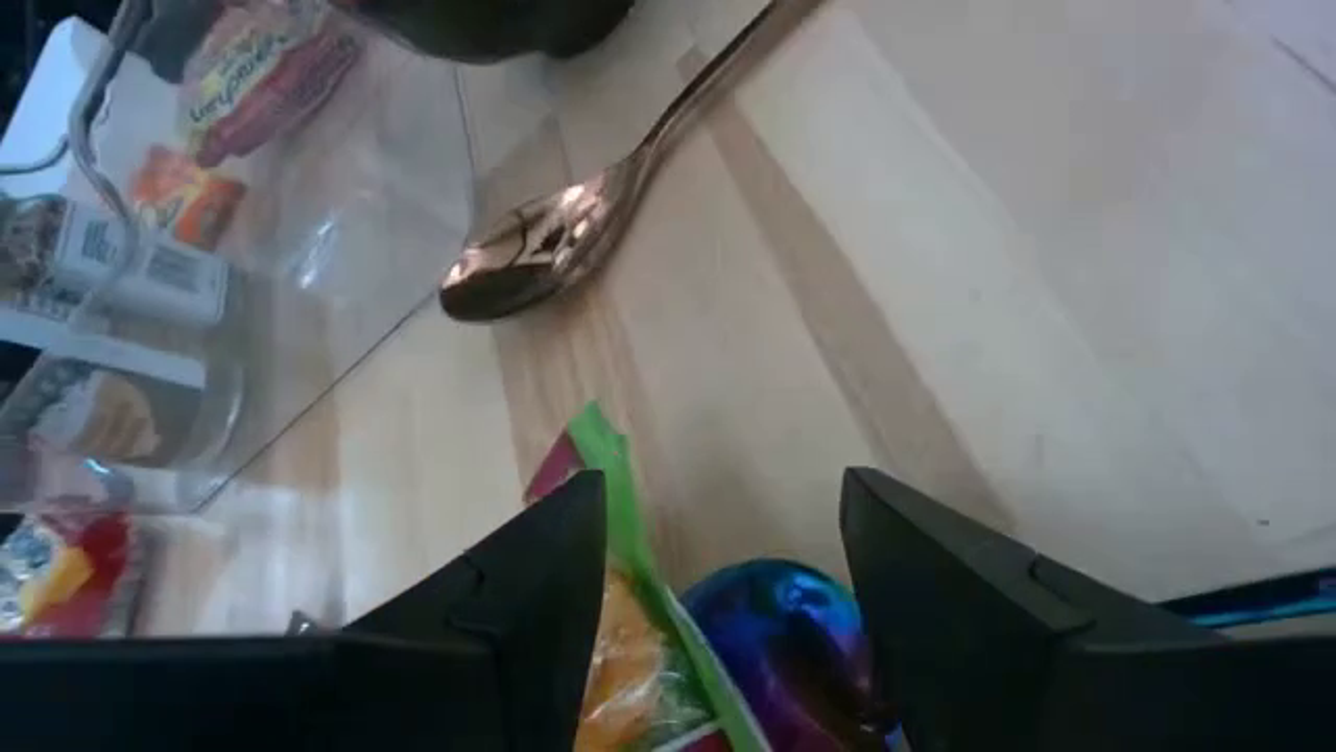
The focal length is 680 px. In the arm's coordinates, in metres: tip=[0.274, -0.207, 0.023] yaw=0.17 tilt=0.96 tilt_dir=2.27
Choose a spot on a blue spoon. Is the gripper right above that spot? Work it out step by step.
Blue spoon: pixel (783, 615)
Spot straight below the gripper: (822, 535)
Gap right in the picture ~ 0.000 m
Gap up in the picture ~ -0.016 m
Picture right, in the arm's axes = (cos(yaw), sin(yaw)) = (cos(0.17), sin(0.17)) = (0.986, 0.169)
Picture up, in the arm's axes = (-sin(yaw), cos(yaw)) = (-0.169, 0.986)
Move = gap right * picture right + gap up * picture up = 0.000 * (0.986, 0.169) + (-0.016) * (-0.169, 0.986) = (0.003, -0.016) m
Goal = tip + move = (0.274, -0.207) + (0.003, -0.016) = (0.277, -0.223) m
Length of the move = sqrt(0.003**2 + (-0.016)**2) = 0.016 m
Lined up (within 0.02 m)? 0.016 < 0.02, so yes
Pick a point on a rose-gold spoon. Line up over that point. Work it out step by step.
Rose-gold spoon: pixel (531, 239)
Spot straight below the gripper: (822, 535)
Gap right in the picture ~ -0.067 m
Gap up in the picture ~ 0.088 m
Picture right, in the arm's axes = (cos(yaw), sin(yaw)) = (cos(0.17), sin(0.17)) = (0.986, 0.169)
Picture up, in the arm's axes = (-sin(yaw), cos(yaw)) = (-0.169, 0.986)
Move = gap right * picture right + gap up * picture up = -0.067 * (0.986, 0.169) + 0.088 * (-0.169, 0.986) = (-0.081, 0.075) m
Goal = tip + move = (0.274, -0.207) + (-0.081, 0.075) = (0.193, -0.132) m
Length of the move = sqrt((-0.081)**2 + 0.075**2) = 0.110 m
Lined up to begin with (within 0.02 m)? 0.110 >= 0.02, so no
